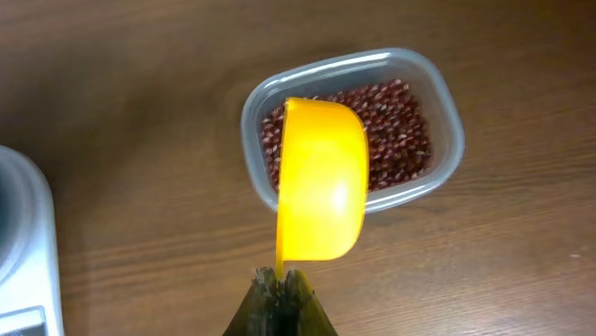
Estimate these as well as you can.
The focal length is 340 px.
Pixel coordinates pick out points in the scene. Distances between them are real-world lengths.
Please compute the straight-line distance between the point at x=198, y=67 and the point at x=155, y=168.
Close to 11 centimeters.
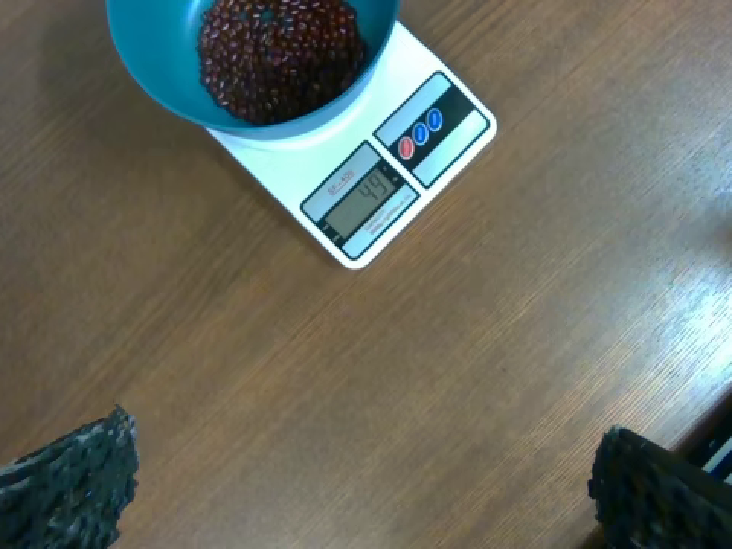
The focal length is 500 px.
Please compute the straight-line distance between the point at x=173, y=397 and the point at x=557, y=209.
Close to 31 centimeters.
